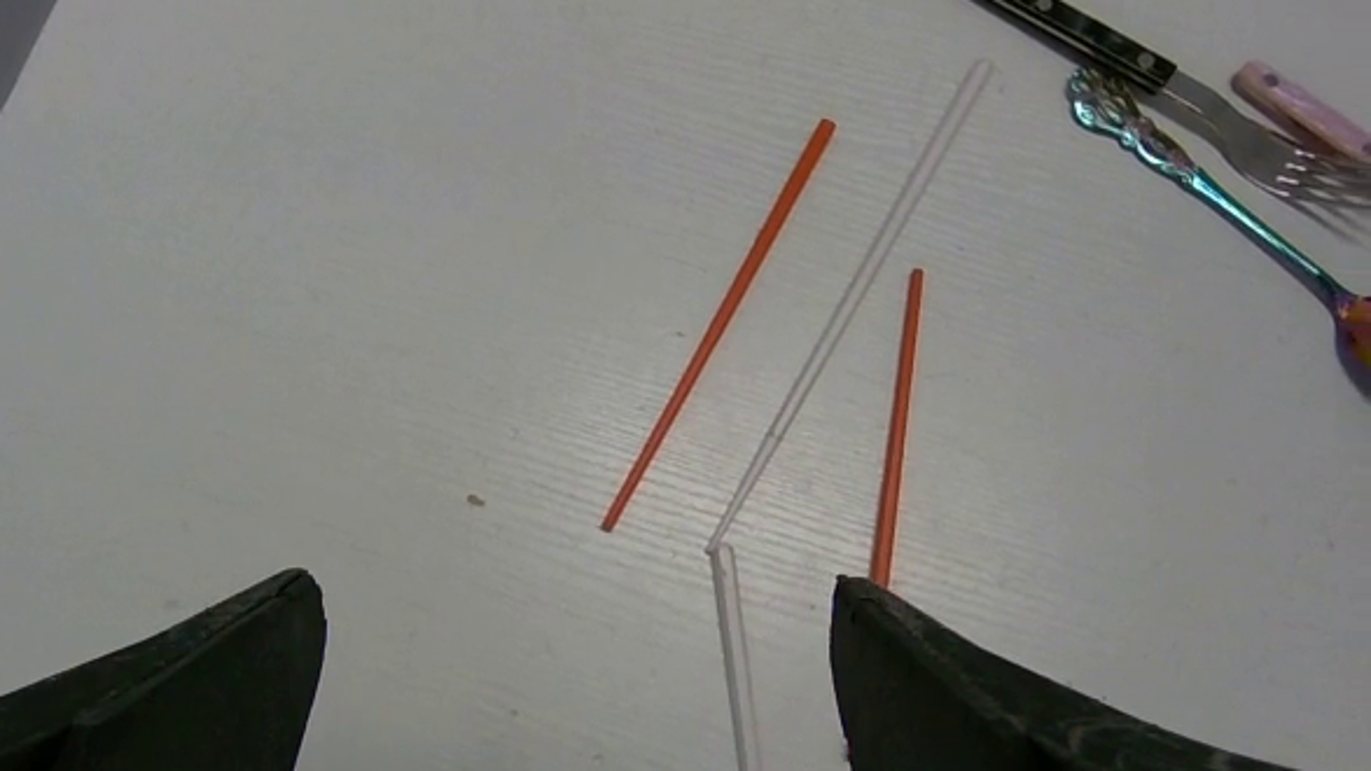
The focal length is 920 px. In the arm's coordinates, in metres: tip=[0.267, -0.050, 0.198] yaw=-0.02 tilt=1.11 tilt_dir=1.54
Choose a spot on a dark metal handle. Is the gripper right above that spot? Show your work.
Dark metal handle: pixel (1140, 66)
Going straight down, the gripper lands at: (587, 654)
Offset right in the image ≈ 0.218 m
Offset up in the image ≈ 0.228 m
Image right, in the arm's axes = (cos(yaw), sin(yaw)) = (cos(-0.02), sin(-0.02)) = (1.000, -0.020)
Image up, in the arm's axes = (-sin(yaw), cos(yaw)) = (0.020, 1.000)
Move = offset right × image right + offset up × image up = 0.218 × (1.000, -0.020) + 0.228 × (0.020, 1.000) = (0.223, 0.224) m
Goal = tip + move = (0.267, -0.050) + (0.223, 0.224) = (0.490, 0.174) m
Length of the move = √(0.223² + 0.224²) = 0.316 m
Lined up (within 0.02 m)? 0.316 ≥ 0.02, so no
